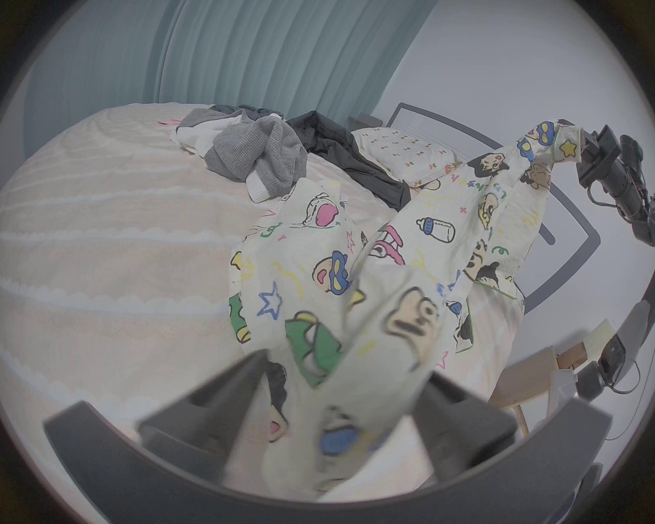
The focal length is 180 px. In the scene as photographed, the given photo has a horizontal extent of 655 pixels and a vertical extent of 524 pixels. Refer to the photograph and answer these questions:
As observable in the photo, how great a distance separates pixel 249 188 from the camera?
23.0 cm

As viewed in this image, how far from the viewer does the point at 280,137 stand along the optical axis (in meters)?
0.215

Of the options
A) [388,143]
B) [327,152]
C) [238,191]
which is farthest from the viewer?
[388,143]

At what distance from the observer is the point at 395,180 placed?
0.462m

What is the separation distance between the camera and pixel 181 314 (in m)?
0.106

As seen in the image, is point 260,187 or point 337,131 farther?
point 337,131

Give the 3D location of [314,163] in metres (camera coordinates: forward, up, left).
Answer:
(0.435, 0.261, 0.032)

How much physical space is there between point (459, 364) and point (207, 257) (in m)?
0.313

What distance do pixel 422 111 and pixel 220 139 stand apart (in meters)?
1.316

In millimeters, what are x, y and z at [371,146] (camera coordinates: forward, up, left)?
(871, 649, -255)

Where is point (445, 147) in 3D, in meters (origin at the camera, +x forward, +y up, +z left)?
(0.772, 0.642, -0.674)

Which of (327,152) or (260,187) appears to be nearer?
(260,187)

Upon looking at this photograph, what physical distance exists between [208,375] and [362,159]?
0.541 metres

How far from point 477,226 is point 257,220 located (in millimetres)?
235

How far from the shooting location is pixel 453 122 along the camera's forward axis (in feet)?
2.317

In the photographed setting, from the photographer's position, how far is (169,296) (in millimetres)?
109

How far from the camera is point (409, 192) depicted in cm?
45.0

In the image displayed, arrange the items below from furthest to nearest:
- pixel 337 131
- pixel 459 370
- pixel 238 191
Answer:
pixel 337 131 → pixel 238 191 → pixel 459 370

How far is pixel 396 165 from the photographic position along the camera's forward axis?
0.742 metres

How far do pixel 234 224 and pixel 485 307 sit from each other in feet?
1.621

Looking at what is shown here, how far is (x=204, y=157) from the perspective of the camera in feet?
0.732

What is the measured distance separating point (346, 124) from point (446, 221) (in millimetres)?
1746
